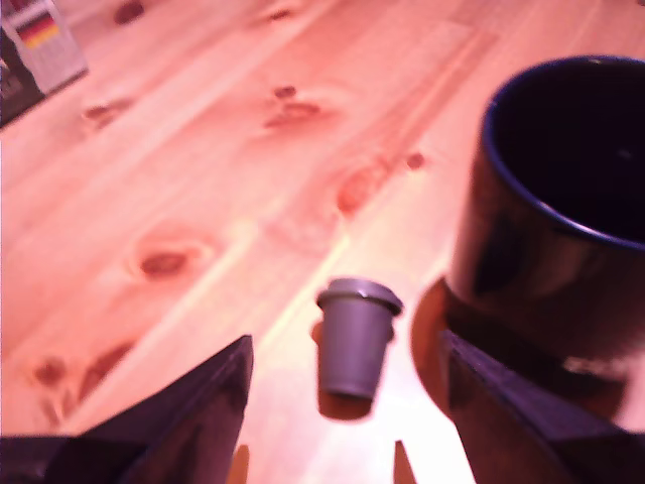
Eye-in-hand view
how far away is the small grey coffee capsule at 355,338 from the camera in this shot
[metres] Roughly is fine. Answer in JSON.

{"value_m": 0.17}

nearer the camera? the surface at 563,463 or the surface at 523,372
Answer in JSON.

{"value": "surface at 563,463"}

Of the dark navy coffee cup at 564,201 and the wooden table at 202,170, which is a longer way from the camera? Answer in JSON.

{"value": "wooden table"}

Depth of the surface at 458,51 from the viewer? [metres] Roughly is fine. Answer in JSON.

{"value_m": 0.33}

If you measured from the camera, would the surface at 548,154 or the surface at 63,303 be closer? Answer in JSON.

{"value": "surface at 548,154"}

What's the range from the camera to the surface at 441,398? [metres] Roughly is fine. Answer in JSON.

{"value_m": 0.18}

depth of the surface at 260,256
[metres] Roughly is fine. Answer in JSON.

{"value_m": 0.23}

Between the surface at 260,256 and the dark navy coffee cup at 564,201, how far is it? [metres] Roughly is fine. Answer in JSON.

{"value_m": 0.14}

